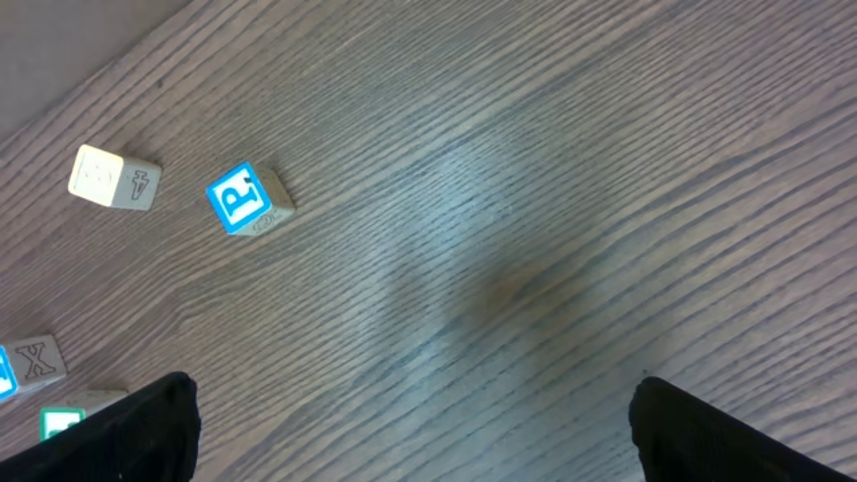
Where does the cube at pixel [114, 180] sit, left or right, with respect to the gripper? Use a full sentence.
With respect to the fingers, the cube at pixel [114, 180] is located on the left.
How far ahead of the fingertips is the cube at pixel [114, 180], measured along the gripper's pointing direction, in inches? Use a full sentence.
The remaining forward travel before the fingers are even with the cube at pixel [114, 180] is 6.4 in.
